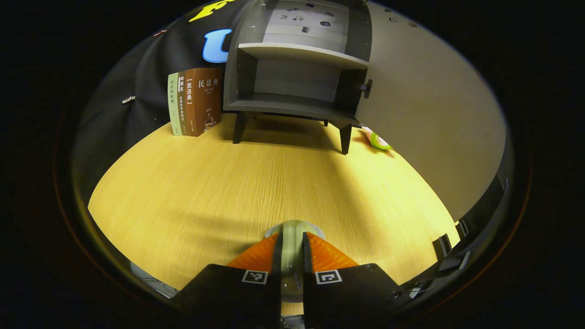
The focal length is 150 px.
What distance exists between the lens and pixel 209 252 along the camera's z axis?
0.14 metres

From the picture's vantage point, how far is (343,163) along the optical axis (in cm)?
37.2

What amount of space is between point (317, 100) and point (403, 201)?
468 mm

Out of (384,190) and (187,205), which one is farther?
(384,190)

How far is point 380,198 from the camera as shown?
27.7 cm

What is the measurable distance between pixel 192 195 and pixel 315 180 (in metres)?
0.24

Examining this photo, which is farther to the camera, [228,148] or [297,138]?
[297,138]

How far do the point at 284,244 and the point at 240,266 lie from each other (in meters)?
0.05

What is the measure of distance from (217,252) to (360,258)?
0.675 ft

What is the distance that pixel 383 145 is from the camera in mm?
460

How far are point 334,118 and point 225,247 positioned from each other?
1.199 ft

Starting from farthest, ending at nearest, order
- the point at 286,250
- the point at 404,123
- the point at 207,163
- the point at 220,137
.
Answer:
the point at 220,137 → the point at 207,163 → the point at 404,123 → the point at 286,250

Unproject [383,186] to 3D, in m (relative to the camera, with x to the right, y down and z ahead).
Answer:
(0.233, 0.057, 0.315)

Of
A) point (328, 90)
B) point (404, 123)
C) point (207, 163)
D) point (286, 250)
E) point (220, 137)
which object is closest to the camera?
point (286, 250)

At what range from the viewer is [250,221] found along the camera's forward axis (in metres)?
0.20

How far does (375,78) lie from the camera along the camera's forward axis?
9.10 inches

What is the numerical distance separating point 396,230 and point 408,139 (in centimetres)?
19.5

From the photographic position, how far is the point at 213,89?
382 millimetres

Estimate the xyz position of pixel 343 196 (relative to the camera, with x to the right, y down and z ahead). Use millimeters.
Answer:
(102, 67, 272)

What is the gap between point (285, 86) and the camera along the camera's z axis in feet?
1.63

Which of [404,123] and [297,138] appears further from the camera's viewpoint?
[297,138]

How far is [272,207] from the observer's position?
0.750 feet

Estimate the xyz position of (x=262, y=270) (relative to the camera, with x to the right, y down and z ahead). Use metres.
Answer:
(-0.019, 0.077, 0.072)
